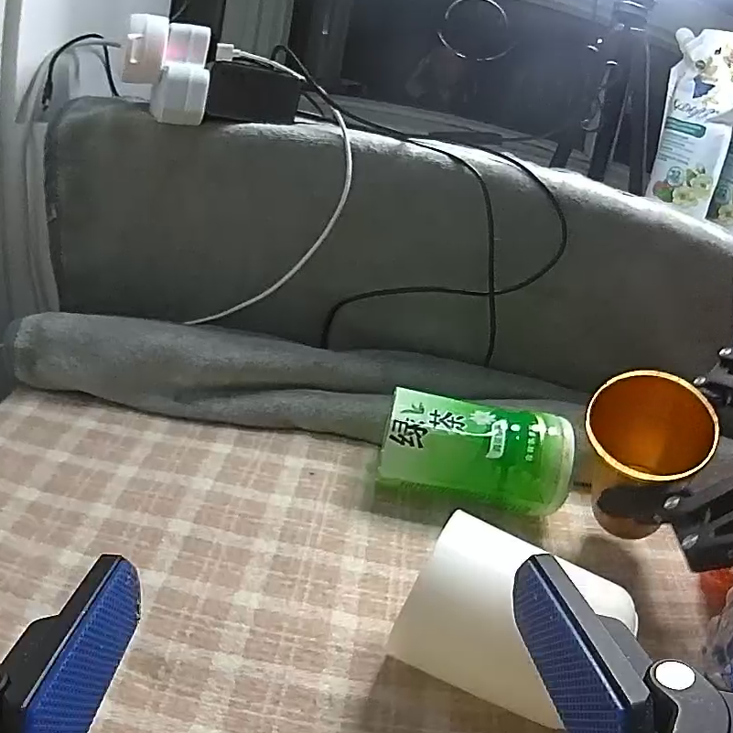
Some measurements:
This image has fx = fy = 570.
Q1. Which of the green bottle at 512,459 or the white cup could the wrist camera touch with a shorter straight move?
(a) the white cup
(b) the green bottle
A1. a

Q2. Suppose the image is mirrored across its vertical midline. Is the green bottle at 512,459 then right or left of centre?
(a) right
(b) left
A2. b

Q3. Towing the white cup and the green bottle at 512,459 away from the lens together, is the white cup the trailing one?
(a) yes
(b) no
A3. a

